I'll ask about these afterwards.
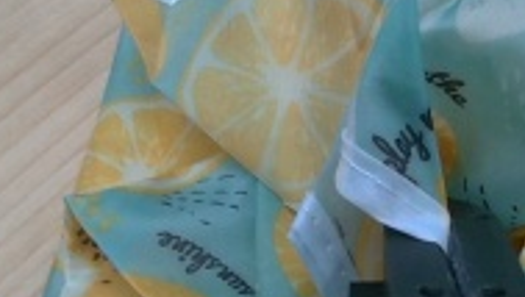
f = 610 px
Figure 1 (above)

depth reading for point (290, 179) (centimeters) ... 11.9
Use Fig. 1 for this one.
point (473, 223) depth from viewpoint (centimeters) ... 9.2
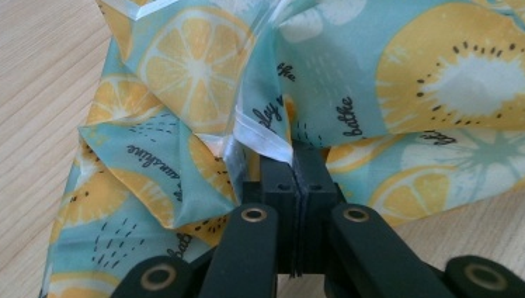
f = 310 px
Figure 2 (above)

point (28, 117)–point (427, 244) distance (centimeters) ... 18.2
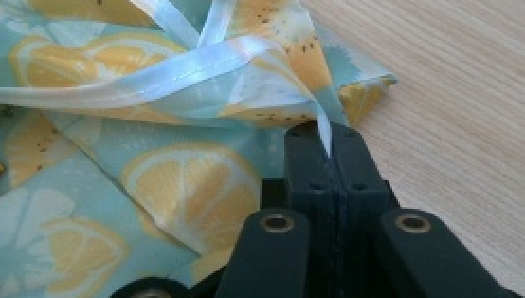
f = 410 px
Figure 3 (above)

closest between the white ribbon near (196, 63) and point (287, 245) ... point (287, 245)
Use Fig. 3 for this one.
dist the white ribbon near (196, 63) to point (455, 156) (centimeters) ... 8.1
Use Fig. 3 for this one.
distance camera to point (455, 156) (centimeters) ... 12.2
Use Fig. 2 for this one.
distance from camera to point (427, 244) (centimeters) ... 10.5
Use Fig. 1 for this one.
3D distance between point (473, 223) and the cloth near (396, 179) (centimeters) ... 1.5
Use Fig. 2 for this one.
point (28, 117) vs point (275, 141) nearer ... point (275, 141)
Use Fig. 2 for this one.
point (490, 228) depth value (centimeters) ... 10.7
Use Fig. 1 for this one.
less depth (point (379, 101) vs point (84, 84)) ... point (379, 101)
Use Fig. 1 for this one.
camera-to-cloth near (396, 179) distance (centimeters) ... 9.3
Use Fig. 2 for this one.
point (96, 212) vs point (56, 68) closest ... point (96, 212)
